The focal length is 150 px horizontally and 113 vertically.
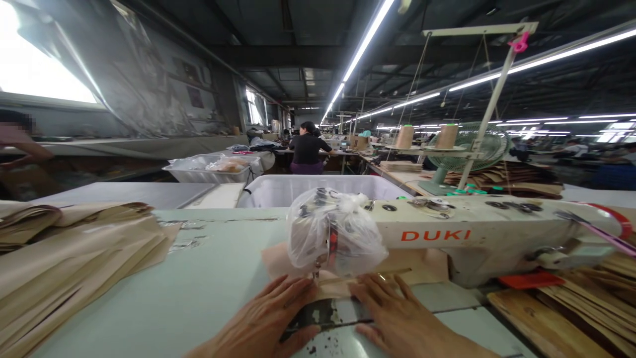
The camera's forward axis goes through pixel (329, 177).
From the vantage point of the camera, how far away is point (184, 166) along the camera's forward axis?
139.5 cm

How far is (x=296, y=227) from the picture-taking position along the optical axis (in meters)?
0.198

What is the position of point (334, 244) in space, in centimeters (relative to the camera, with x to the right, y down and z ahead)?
(0.5, 9.6, 16.6)

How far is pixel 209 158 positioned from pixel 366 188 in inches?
70.35

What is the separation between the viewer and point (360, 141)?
2.746 meters

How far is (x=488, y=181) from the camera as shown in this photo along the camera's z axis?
2.737ft

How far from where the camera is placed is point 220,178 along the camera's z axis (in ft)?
4.487

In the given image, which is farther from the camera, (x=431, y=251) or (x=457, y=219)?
(x=431, y=251)

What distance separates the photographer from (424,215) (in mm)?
225

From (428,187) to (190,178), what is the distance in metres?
1.959

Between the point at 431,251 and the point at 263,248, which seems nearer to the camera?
the point at 431,251

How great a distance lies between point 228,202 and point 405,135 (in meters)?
0.799

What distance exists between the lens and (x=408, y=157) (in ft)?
4.959

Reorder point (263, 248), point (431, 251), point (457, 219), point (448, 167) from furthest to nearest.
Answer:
1. point (448, 167)
2. point (263, 248)
3. point (431, 251)
4. point (457, 219)

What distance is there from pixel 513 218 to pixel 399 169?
1148 millimetres

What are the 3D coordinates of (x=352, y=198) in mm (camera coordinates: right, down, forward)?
(32, 39, 214)

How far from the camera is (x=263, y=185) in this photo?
116.3cm

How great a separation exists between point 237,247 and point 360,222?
1.194 feet

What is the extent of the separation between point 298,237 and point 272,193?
42.10 inches

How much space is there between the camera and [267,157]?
1.939 meters

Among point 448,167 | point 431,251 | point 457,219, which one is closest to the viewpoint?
point 457,219

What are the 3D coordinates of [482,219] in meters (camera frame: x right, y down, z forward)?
(0.228, 0.082, 0.228)
